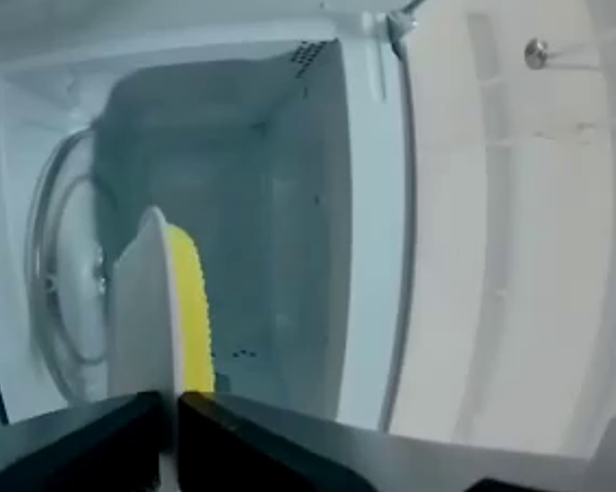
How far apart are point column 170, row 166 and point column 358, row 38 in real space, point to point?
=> 25.6 cm
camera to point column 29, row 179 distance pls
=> 13.0 cm
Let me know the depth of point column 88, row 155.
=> 21.1 cm
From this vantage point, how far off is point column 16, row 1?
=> 7.2 cm
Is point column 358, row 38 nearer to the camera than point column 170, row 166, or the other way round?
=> Point column 358, row 38
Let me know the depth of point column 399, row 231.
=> 17.1 cm
